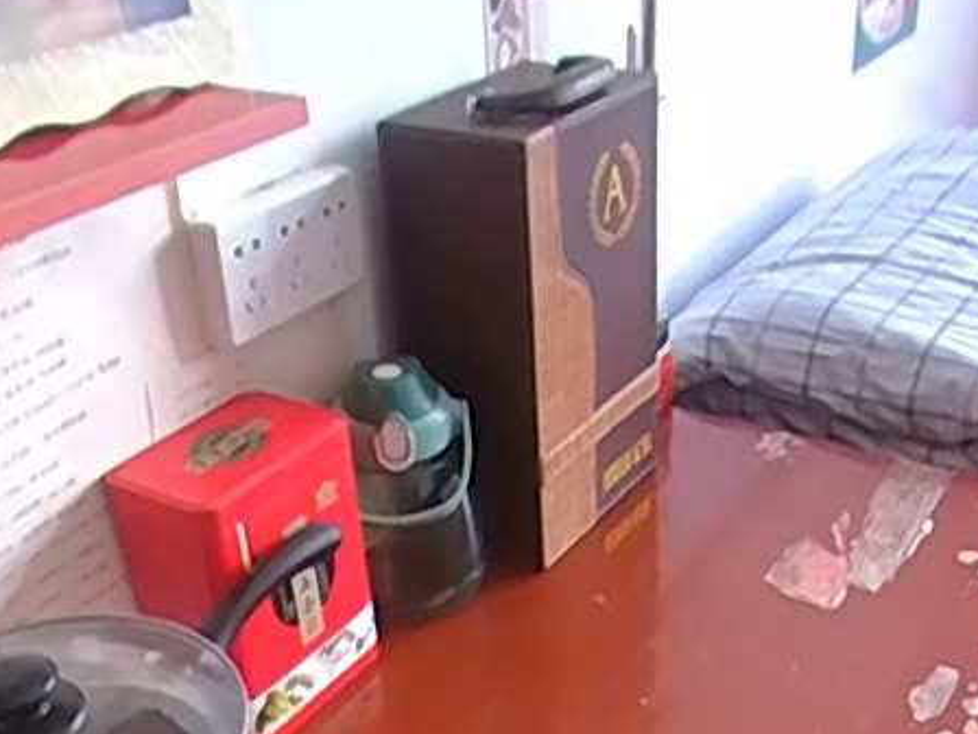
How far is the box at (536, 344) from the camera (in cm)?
101.6
